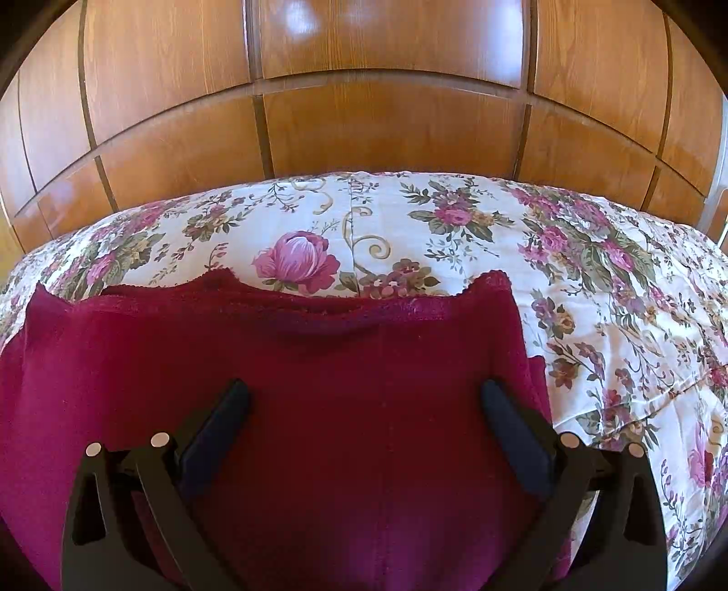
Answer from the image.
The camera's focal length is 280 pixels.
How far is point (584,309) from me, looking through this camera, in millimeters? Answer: I'd estimate 164 millimeters.
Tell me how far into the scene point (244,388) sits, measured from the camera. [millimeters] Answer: Depth: 106 millimeters.
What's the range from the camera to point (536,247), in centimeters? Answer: Roughly 21.1 centimeters.
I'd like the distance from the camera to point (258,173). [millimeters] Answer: About 382 millimeters from the camera.
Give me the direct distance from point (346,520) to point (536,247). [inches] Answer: That's roughly 9.6 inches.
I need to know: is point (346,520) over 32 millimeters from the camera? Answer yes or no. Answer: Yes
